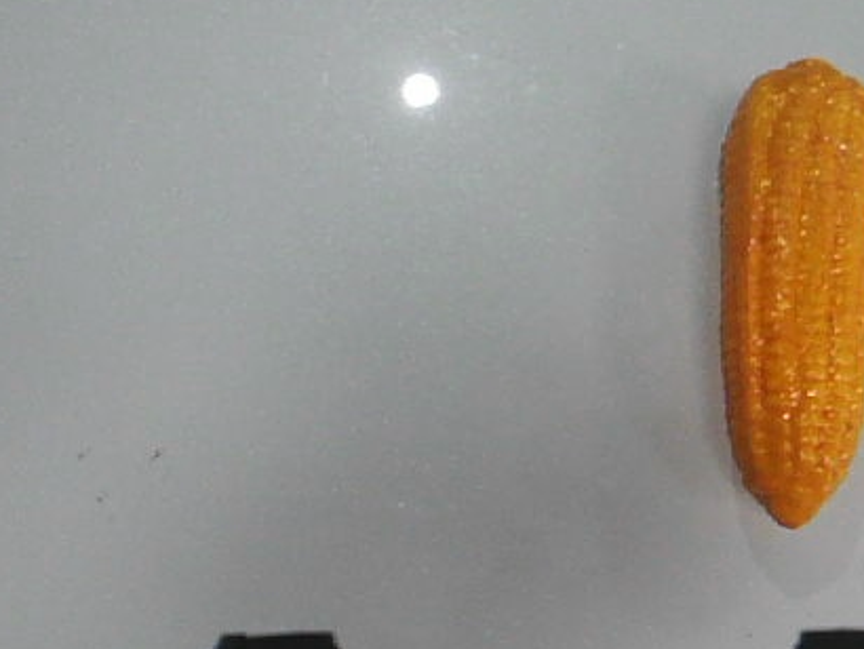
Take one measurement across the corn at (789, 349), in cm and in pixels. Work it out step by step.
True size ≈ 13.6 cm
Edges: (779, 520), (808, 60)
Size in the image = √((808 − 779)² + (520 − 60)²) = 461 px
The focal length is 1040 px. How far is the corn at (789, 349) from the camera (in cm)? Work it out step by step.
Distance from the camera = focal length × true size / size in the image = 1040 × 13.6 / 461 = 30.7 cm
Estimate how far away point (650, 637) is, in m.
0.306
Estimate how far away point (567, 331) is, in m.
0.329
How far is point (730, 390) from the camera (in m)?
0.301
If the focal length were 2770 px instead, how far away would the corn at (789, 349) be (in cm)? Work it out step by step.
Distance from the camera = focal length × true size / size in the image = 2770 × 13.6 / 461 = 81.7 cm
